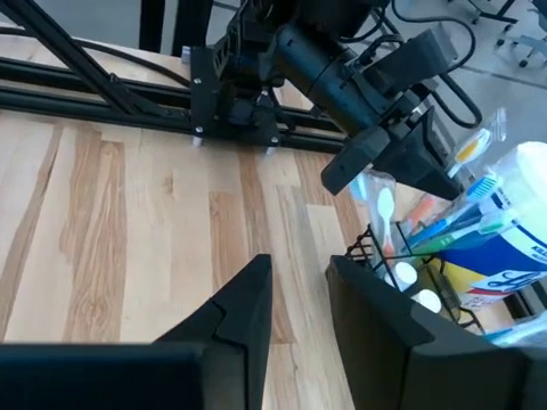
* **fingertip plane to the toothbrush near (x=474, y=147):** 193 millimeters.
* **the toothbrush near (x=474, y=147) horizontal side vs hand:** Right.
